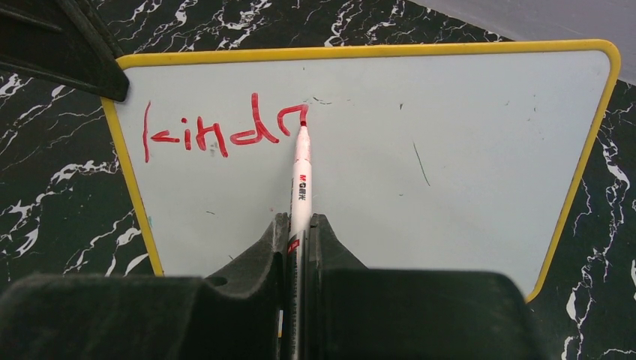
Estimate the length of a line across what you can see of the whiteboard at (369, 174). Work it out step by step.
True size ≈ 28.9 cm
Opposite edges: (126, 181), (582, 168)
Apparent size = √((582 - 126)² + (181 - 168)²) = 456 px
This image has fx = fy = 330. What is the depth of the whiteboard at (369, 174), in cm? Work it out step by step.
Distance = focal length · true size / apparent size = 330 · 28.9 / 456 = 20.9 cm
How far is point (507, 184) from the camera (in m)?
0.216
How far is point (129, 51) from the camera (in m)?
0.427
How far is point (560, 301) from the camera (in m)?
0.304
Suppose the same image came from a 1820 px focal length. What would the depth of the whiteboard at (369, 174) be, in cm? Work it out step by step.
Distance = focal length · true size / apparent size = 1820 · 28.9 / 456 = 115.3 cm
